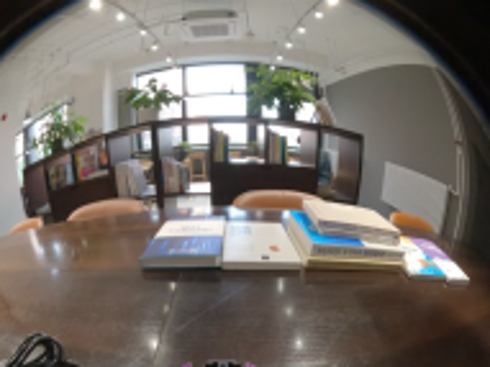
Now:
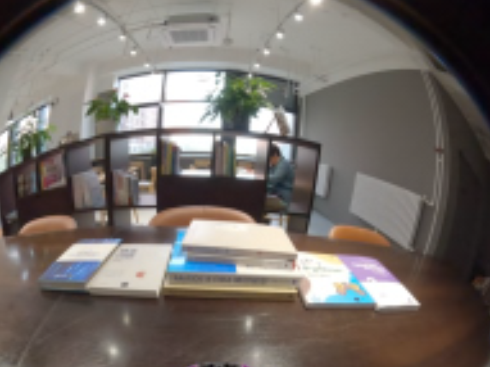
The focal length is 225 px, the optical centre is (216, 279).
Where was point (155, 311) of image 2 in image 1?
[308, 282]
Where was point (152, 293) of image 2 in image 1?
[298, 265]
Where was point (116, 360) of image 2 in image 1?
[302, 332]
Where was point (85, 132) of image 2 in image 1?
[108, 128]
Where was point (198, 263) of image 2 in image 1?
[333, 237]
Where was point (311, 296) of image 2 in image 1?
[411, 268]
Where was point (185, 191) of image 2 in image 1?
[239, 178]
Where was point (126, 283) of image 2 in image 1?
[267, 256]
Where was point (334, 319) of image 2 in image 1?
[428, 287]
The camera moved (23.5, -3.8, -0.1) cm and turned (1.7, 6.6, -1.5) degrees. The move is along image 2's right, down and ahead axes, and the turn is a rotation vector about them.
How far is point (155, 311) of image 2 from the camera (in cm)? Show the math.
In image 1: (308, 282)
Lens distortion: too large to triangulate
Depth by eye ≈ 40.4 cm
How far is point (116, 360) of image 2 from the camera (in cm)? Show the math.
In image 1: (302, 332)
Lens distortion: too large to triangulate
Depth by eye ≈ 30.2 cm
